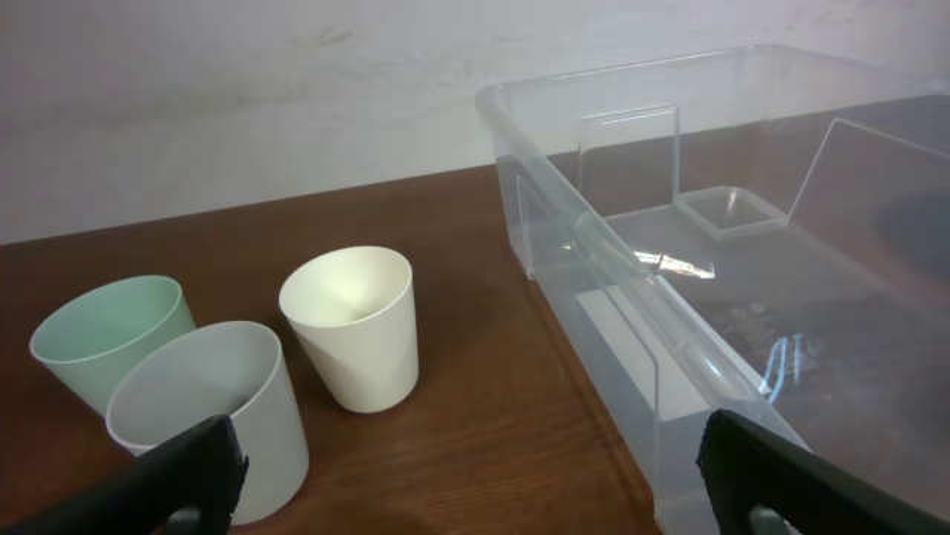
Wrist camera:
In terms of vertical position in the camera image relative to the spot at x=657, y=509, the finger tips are further up.
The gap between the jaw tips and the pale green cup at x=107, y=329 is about 31.1 cm.
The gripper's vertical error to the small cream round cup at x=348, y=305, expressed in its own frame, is 9.1 cm down.
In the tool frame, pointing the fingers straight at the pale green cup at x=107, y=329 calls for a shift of 23.4 cm left and 9.5 cm down.
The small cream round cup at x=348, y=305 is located 24.1 cm from the end effector's fingertips.
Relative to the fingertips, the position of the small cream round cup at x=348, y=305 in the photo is higher.
